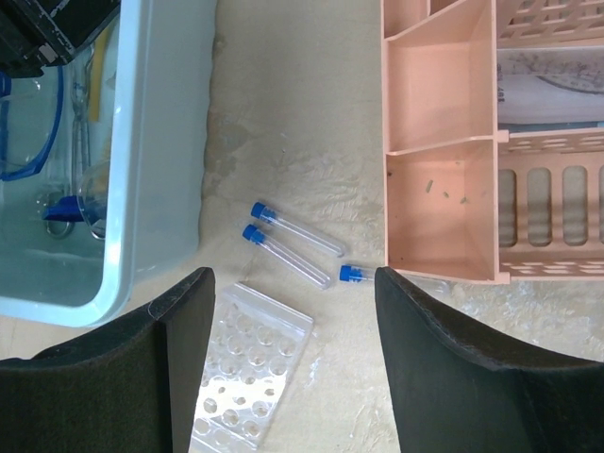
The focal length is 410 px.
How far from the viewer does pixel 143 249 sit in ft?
0.833

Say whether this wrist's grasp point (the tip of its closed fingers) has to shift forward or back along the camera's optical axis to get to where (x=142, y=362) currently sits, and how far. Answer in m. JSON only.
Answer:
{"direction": "back", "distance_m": 0.070}

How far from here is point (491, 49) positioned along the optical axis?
0.231m

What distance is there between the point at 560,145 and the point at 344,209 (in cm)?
15.5

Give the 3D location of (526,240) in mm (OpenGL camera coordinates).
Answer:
(167, -10, -305)

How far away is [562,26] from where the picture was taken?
0.897 ft

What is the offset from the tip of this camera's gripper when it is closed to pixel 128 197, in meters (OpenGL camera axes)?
(-0.090, 0.033, -0.069)

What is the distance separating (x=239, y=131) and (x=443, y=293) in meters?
0.215

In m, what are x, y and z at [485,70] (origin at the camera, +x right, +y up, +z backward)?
(0.109, 0.093, -0.245)

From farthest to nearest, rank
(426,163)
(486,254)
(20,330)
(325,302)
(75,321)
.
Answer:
(20,330), (325,302), (426,163), (486,254), (75,321)

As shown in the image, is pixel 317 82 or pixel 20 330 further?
pixel 20 330

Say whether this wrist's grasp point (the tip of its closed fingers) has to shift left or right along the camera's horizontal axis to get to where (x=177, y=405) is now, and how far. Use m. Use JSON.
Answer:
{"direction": "left", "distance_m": 0.029}

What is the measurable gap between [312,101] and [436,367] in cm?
29.0

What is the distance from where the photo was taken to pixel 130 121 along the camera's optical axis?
0.216m

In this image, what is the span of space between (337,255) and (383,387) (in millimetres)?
115

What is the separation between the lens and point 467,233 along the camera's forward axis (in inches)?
12.25

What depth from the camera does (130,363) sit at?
0.074 m

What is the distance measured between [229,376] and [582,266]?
284 millimetres

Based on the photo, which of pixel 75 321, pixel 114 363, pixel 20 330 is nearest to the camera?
pixel 114 363

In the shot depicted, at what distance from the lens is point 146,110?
9.14 inches

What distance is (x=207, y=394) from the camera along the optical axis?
14.37 inches

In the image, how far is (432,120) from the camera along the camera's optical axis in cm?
29.5

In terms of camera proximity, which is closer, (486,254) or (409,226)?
(486,254)

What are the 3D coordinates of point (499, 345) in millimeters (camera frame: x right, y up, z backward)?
(37, -23, -77)

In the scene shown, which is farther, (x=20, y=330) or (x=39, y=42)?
(x=20, y=330)

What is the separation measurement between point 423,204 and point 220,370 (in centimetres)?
22.6

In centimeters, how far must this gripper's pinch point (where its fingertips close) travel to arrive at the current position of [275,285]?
20.5
